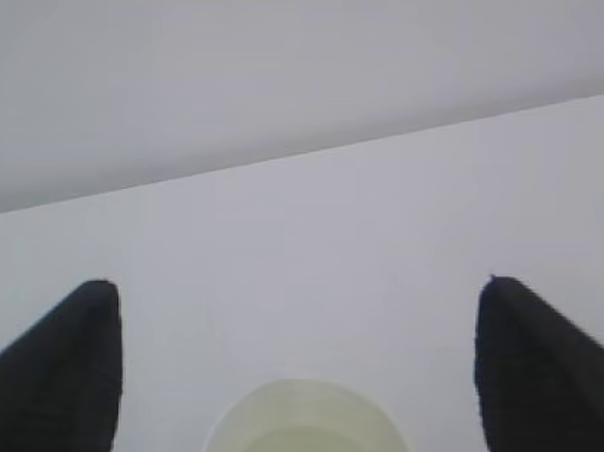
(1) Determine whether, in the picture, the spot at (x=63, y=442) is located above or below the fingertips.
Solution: below
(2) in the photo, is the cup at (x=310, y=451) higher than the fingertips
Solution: no
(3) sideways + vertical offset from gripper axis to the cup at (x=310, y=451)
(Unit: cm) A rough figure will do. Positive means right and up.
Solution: (1, -13)
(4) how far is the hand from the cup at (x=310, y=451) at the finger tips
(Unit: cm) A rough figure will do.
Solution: 16
